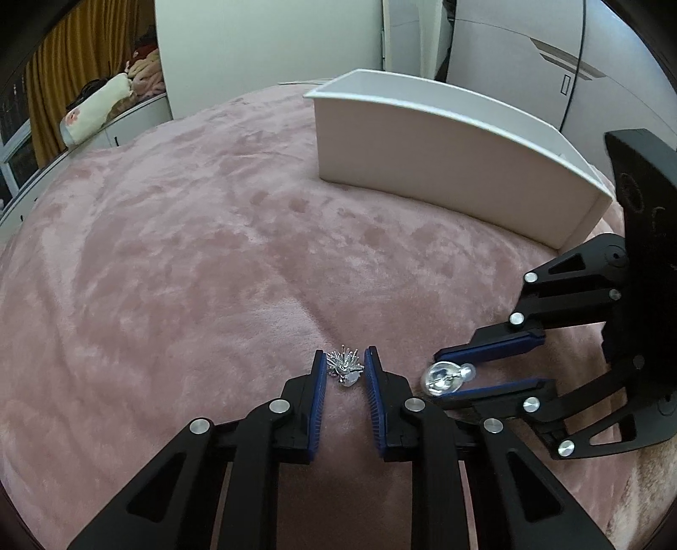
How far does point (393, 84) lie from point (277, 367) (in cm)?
35.2

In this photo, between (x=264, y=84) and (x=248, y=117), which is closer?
(x=248, y=117)

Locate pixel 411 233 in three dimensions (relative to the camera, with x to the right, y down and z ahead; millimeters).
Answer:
(56, -46, 198)

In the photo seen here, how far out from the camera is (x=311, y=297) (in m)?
0.16

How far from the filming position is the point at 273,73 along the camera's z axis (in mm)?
865

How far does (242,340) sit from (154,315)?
6.0cm

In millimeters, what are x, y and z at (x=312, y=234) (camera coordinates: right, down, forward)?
(-21, -43, 192)

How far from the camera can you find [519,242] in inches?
8.09

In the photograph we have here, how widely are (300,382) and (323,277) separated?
8.6 cm

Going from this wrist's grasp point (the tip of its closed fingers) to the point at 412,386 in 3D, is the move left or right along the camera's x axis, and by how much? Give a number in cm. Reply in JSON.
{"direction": "right", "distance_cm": 3.8}

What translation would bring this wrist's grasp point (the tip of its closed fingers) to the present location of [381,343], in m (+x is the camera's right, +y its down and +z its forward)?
(0.023, -0.006, 0.013)

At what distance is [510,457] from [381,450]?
0.04m

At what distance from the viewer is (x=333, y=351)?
0.14m

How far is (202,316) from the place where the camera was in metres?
0.13

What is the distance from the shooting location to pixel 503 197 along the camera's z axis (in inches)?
7.66

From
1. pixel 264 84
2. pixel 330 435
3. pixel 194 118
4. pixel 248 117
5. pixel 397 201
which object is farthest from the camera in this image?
pixel 264 84

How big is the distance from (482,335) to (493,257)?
10.2cm

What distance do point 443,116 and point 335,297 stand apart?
6.12 inches

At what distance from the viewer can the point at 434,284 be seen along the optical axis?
0.17 m

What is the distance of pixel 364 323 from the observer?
0.494 feet

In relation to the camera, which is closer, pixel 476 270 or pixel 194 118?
pixel 476 270

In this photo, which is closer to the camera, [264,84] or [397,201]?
[397,201]

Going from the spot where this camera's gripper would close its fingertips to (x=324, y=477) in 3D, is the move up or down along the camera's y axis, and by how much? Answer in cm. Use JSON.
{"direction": "down", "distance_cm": 4.8}

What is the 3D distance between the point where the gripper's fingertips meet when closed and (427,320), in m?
0.06

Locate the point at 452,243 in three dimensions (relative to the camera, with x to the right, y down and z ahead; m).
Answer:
(0.090, -0.039, 0.194)

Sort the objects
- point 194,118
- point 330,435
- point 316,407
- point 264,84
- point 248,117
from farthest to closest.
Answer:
point 264,84 → point 194,118 → point 248,117 → point 330,435 → point 316,407

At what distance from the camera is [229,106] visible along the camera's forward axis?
43.5 cm
